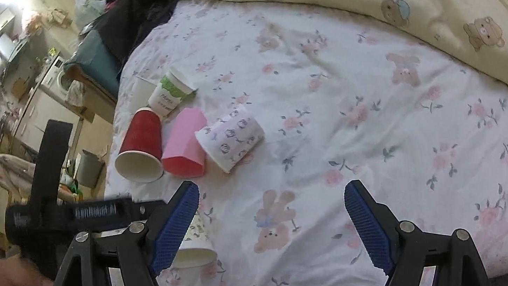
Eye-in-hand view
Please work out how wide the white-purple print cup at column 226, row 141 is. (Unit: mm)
approximately 73 mm
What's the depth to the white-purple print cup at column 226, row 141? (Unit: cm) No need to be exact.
approximately 26 cm
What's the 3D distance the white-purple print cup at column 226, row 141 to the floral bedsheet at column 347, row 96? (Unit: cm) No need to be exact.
approximately 17 cm
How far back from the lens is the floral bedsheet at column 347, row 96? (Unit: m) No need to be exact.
approximately 0.28 m
